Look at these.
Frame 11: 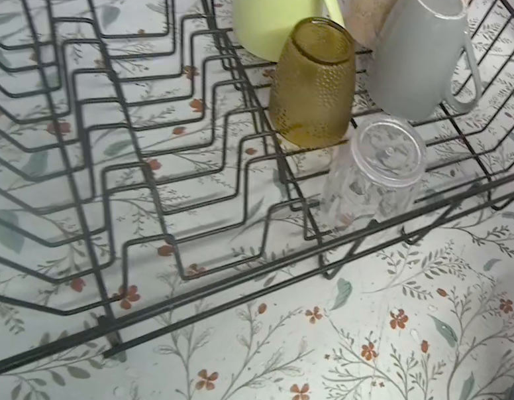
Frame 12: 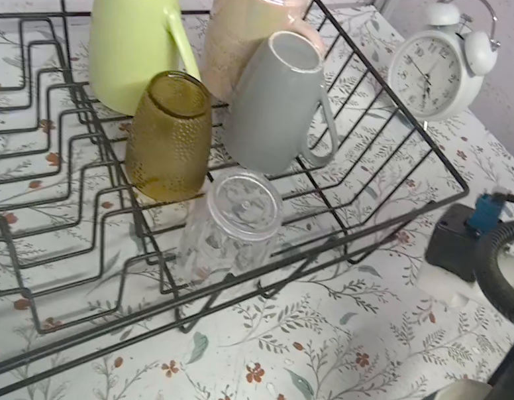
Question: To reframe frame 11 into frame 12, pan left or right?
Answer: right

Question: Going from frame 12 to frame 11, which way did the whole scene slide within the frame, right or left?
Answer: right

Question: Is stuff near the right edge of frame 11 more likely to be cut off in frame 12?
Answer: no

